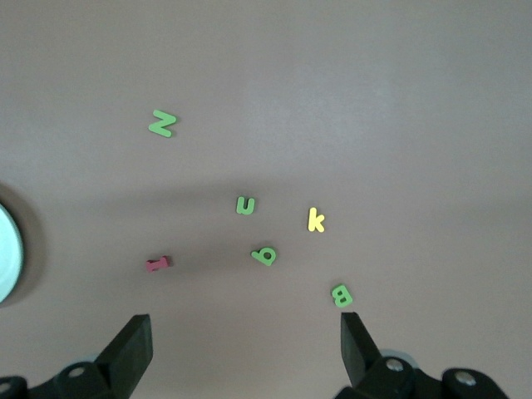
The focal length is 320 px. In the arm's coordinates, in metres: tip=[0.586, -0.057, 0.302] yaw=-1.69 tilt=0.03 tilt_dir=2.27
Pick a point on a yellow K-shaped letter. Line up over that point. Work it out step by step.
Yellow K-shaped letter: at (314, 220)
Going straight down, the gripper lands at: (262, 214)
Gap right in the picture ≈ 0.074 m
Gap up in the picture ≈ -0.009 m
Picture right, in the arm's axes = (cos(yaw), sin(yaw)) = (cos(-1.69), sin(-1.69)) = (-0.119, -0.993)
Picture up, in the arm's axes = (-sin(yaw), cos(yaw)) = (0.993, -0.119)
Move = gap right × picture right + gap up × picture up = 0.074 × (-0.119, -0.993) + (-0.009) × (0.993, -0.119) = (-0.018, -0.072) m
New position = tip + move = (0.586, -0.057) + (-0.018, -0.072) = (0.568, -0.129) m
Distance to move = √((-0.018)² + (-0.072)²) = 0.074 m
Already lined up (within 0.02 m)? 0.074 ≥ 0.02, so no
